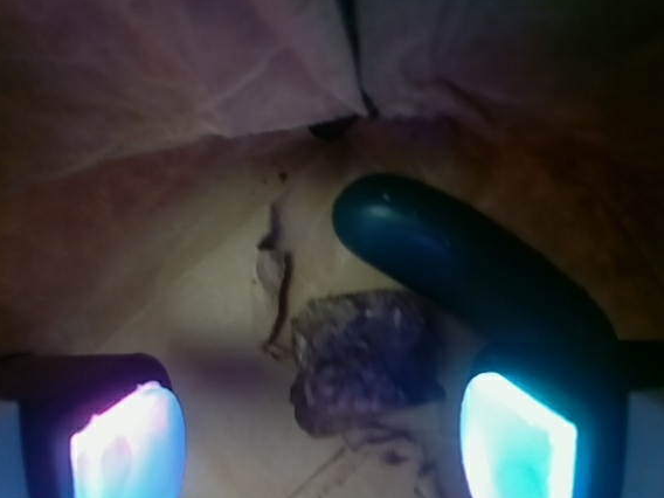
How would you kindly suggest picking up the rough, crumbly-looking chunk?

Gently, with a light, even grip on its sides

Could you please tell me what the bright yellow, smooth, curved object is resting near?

The smooth, curved object is actually dark blue-green rather than bright yellow.

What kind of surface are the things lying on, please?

A pale, dimly lit surface with bits of debris

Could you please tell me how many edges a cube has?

Twelve edges

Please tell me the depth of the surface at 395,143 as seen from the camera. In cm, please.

10.0cm

